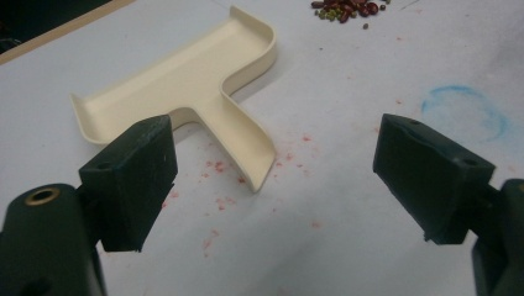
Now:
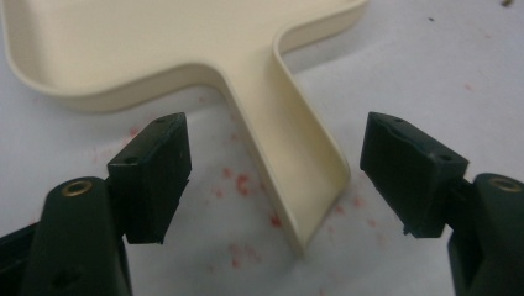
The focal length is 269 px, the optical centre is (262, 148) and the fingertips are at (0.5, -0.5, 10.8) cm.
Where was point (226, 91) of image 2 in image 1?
[200, 120]
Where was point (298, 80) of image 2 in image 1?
[242, 105]
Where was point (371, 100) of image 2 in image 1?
[290, 102]
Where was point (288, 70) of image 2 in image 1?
[232, 100]
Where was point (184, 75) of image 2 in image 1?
[176, 118]
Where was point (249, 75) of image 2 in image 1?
[214, 110]
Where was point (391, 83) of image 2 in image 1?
[301, 89]
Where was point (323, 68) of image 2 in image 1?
[257, 94]
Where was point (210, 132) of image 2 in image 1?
[196, 145]
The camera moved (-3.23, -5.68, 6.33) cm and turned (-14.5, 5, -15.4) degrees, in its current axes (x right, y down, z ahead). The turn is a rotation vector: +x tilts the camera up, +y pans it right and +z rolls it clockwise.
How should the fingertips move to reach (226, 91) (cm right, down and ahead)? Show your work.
In image 1: (200, 120)
Lens distortion: small
Without the rotation = (200, 120) rotated by (14.5, -5, 15.4) degrees = (190, 26)
Disparity in y = 26 - 91 = -65 px
Pixels from centre = 26 - 148 = -122 px
Depth = (focal length * move down - pixels from centre * move ahead) / disparity = (269 * (-5.68) - (-122) * 6.33) / (-65) = (-1527.92 - (-772.26)) / (-65) = -755.66 / (-65) = 11.6 cm
Right of the camera = (x - centre x) * depth / focal length = (226 - 262) * 11.6 / 269 = -1.6 cm
Down from the camera = (y - centre y) * depth / focal length = (91 - 148) * 11.6 / 269 = -2.5 cm
Offset = (right, down, depth) - fingertips = (-1.6, -2.5, 11.6) - (0.5, -0.5, 10.8) = (-2.1, -2.0, 0.8) cm
Between the fingers? maybe
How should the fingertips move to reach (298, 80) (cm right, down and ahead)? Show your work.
In image 1: (242, 105)
Lens distortion: small
Without the rotation = (242, 105) rotated by (14.5, -5, 15.4) degrees = (239, 23)
Disparity in x = 239 - 298 = -59 px
Pixels from centre = 239 - 262 = -23 px
Depth = (focal length * move right - pixels from centre * move ahead) / disparity = (269 * (-3.23) - (-23) * 6.33) / (-59) = (-868.87 - (-145.59)) / (-59) = -723.28 / (-59) = 12.3 cm
Right of the camera = (x - centre x) * depth / focal length = (298 - 262) * 12.3 / 269 = 1.6 cm
Down from the camera = (y - centre y) * depth / focal length = (80 - 148) * 12.3 / 269 = -3.1 cm
Offset = (right, down, depth) - fingertips = (1.6, -3.1, 12.3) - (0.5, -0.5, 10.8) = (1.1, -2.6, 1.5) cm
Between the fingers? no
